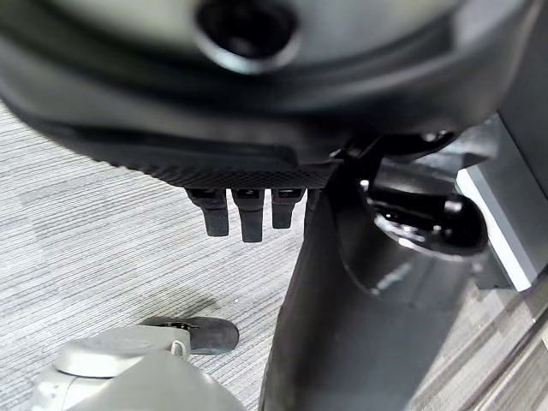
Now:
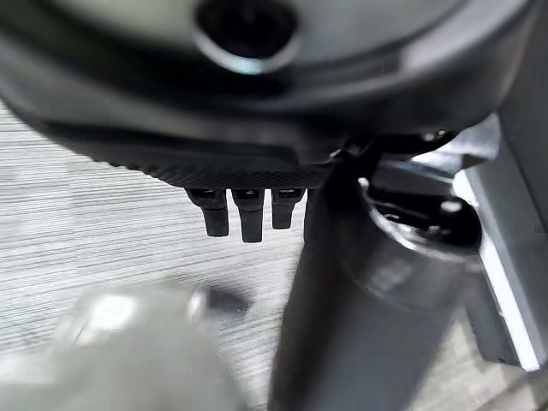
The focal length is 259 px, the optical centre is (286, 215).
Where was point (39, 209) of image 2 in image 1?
[4, 250]
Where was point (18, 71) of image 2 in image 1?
on the gripper
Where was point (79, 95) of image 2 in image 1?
on the gripper
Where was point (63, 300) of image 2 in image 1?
[57, 334]
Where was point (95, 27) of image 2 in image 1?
on the gripper
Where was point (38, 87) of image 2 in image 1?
on the gripper
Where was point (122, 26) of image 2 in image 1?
on the gripper
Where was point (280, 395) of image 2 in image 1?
on the gripper
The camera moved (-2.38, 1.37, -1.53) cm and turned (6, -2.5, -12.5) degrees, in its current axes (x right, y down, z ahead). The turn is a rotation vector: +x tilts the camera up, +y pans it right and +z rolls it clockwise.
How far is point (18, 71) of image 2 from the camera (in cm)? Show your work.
Same point in image 1: it moves with the camera, so can't triangulate
Estimated depth ≈ 4.9 cm
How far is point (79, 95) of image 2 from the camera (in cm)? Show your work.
Same point in image 1: it moves with the camera, so can't triangulate
Estimated depth ≈ 5.3 cm
